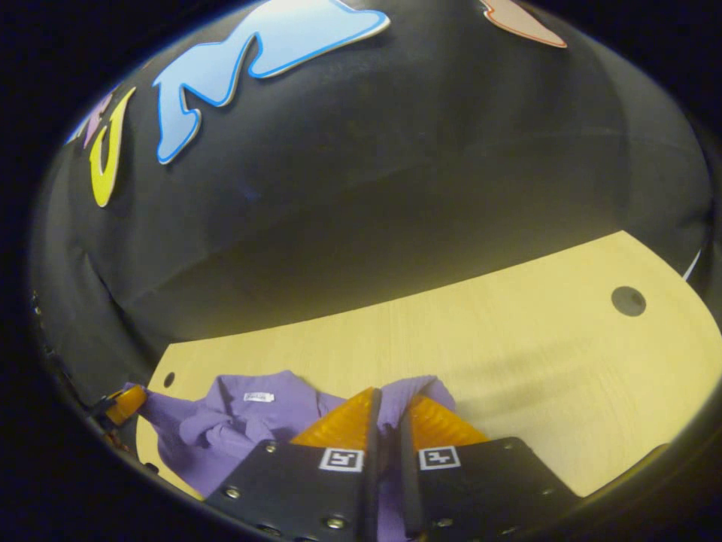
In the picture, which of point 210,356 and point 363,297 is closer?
point 363,297

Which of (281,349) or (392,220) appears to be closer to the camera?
(392,220)

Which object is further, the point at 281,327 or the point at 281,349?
the point at 281,327

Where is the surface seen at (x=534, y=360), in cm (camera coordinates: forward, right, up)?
(16.7, 15.8, -9.4)

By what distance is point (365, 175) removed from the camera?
234mm

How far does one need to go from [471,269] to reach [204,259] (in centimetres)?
40.7

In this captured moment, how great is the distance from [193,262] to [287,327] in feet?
0.692

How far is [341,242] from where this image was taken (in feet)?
0.945

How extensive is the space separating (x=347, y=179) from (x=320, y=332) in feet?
0.770

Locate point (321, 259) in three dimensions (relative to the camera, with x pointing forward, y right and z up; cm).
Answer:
(30.7, -5.1, 1.7)

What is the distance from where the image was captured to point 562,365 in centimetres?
14.5

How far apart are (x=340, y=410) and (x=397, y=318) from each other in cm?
20.0

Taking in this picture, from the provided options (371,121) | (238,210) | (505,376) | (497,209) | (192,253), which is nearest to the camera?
(505,376)

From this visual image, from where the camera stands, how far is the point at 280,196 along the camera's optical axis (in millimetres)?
259

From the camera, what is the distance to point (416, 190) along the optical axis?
0.238 m

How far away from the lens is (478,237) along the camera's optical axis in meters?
0.263

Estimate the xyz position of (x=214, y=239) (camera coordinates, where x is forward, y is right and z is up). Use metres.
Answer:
(0.310, -0.219, 0.053)

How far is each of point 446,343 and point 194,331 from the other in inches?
22.04

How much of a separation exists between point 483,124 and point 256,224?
295mm

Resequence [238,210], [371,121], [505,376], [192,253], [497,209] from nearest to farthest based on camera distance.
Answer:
[505,376] < [371,121] < [497,209] < [238,210] < [192,253]

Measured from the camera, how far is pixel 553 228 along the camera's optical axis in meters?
0.240

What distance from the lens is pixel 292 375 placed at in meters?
0.269

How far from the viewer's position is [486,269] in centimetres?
29.0
